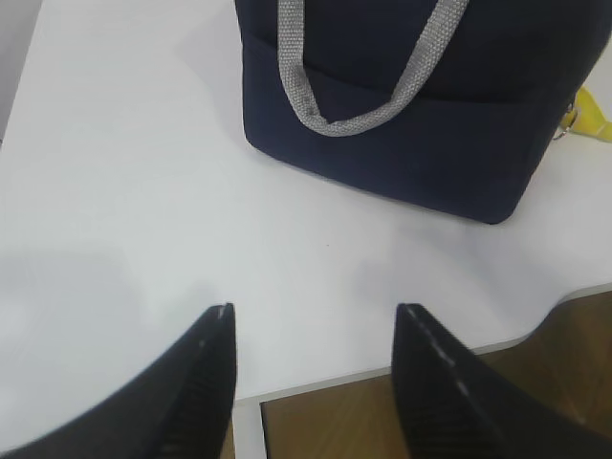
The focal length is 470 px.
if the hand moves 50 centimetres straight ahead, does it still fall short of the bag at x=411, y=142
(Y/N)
N

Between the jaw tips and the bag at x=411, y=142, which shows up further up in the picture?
In the picture, the bag at x=411, y=142 appears further up.

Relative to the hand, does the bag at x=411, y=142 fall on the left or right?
Relative to the gripper, the bag at x=411, y=142 is on the right.

